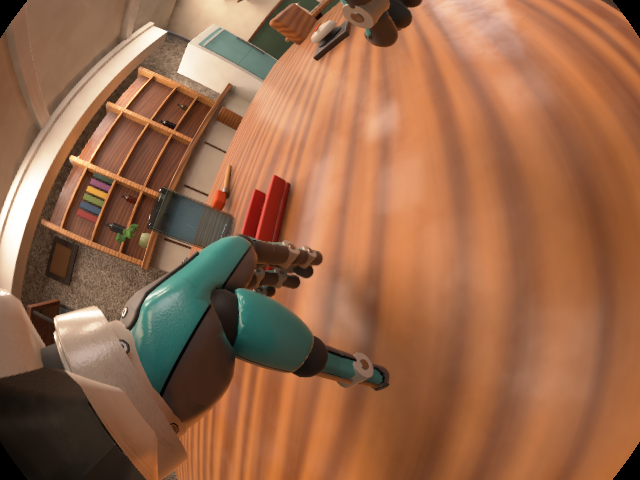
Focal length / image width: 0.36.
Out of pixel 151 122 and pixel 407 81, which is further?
pixel 151 122

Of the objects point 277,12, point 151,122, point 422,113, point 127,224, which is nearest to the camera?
point 422,113

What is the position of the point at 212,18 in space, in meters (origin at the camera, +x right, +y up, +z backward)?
(-2.052, 4.229, -2.514)

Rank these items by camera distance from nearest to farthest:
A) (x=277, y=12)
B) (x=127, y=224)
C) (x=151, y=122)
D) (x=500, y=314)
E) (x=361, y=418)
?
(x=500, y=314) < (x=361, y=418) < (x=127, y=224) < (x=151, y=122) < (x=277, y=12)

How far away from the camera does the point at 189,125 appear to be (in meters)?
2.638

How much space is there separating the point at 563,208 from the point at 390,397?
0.129 m

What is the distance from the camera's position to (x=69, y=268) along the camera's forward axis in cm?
162.5

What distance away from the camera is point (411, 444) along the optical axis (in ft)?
0.250

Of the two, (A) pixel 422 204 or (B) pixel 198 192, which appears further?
(B) pixel 198 192

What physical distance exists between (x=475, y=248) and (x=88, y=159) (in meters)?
3.456

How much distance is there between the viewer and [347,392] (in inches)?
4.66

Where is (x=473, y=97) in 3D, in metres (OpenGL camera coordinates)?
(0.106, 0.099, -0.111)

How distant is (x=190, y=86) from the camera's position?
3131 mm

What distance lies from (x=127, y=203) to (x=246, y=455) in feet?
9.738

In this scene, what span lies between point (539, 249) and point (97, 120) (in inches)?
176.27

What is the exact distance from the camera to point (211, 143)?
90.85 inches

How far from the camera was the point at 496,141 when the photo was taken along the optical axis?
9.5 cm

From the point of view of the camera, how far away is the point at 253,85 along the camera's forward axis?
7.966ft

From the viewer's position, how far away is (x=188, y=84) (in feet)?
10.175

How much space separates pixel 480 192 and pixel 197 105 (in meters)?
3.869

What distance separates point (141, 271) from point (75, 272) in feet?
3.454

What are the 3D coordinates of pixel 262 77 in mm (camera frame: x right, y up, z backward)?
(-746, 2109, -2373)

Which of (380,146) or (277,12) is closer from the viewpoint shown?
(380,146)
